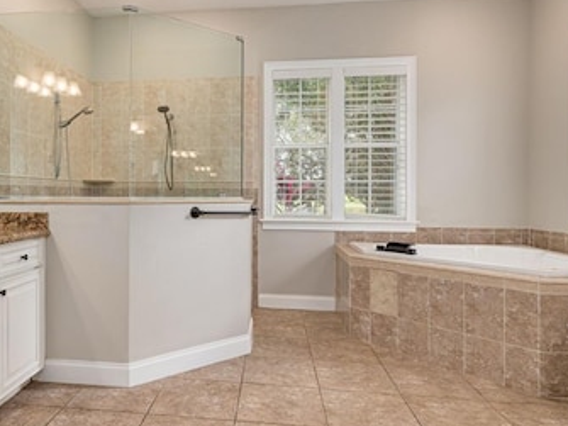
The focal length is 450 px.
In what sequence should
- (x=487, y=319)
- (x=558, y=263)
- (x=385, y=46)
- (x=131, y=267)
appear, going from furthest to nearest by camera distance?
(x=385, y=46) → (x=558, y=263) → (x=487, y=319) → (x=131, y=267)

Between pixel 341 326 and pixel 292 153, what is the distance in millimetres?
1624

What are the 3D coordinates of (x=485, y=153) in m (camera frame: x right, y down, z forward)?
(1.74, -0.54, 4.38)

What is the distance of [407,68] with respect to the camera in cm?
431

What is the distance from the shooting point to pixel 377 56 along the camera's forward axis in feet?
14.1

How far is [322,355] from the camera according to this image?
3.17 m

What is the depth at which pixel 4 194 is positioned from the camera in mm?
2640

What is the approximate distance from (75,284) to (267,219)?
87.0 inches

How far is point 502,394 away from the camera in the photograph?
109 inches

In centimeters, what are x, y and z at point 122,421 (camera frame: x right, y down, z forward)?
(-78, 99, 208)

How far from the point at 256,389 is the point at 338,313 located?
1863 millimetres

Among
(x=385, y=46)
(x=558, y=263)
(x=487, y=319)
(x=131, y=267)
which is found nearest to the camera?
(x=131, y=267)

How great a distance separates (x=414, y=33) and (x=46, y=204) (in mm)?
3520

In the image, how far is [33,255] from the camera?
7.30 ft

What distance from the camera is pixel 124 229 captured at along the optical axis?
2.39 meters

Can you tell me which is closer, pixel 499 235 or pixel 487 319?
pixel 487 319

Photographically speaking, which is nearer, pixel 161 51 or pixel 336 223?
pixel 161 51

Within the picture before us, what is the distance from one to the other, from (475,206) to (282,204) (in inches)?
67.1

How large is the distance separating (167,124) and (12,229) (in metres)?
1.48

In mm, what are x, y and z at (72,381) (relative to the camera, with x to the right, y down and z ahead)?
(-1210, 951, 2425)

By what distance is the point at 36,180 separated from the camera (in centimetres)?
296

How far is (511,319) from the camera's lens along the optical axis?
2.88 metres
